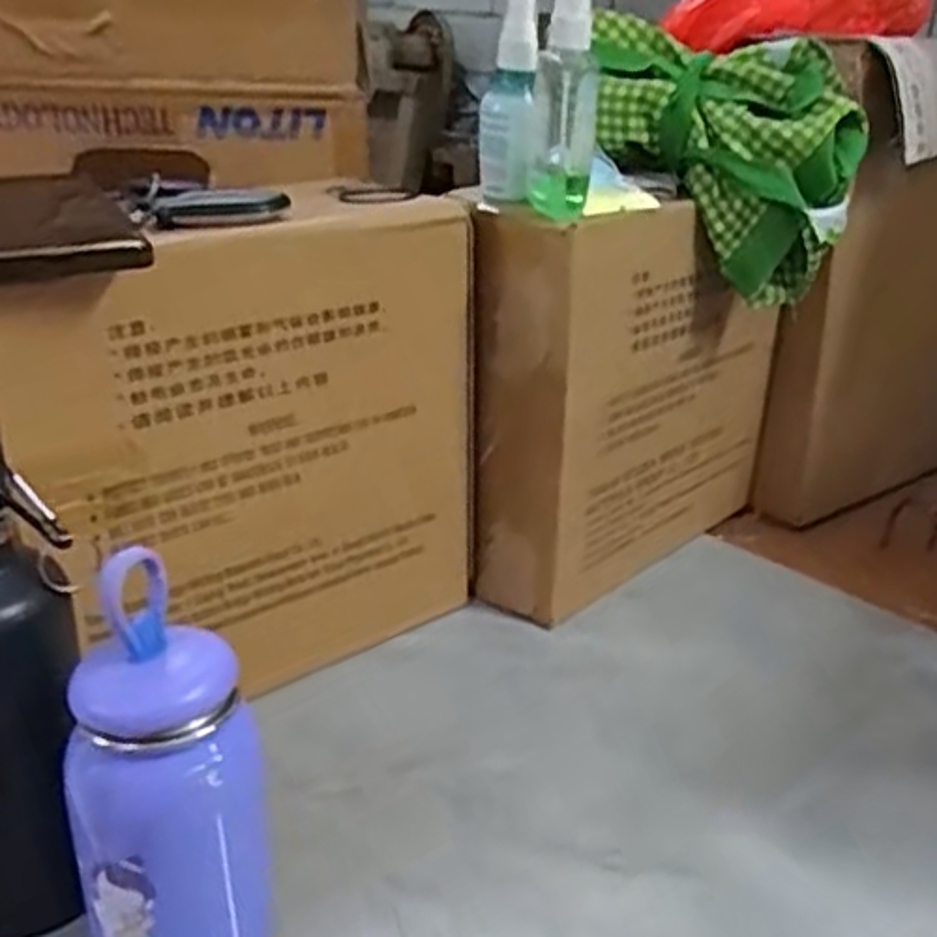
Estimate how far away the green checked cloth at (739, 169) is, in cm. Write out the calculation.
Endpoints: (752, 43), (752, 306)
Actual span ≈ 17.6 cm
Apparent span = 306 - 43 = 263 px
Focal length ≈ 1080 px
Distance from the camera = focal length * actual span / apparent span = 1080 * 17.6 / 263 = 72.3 cm
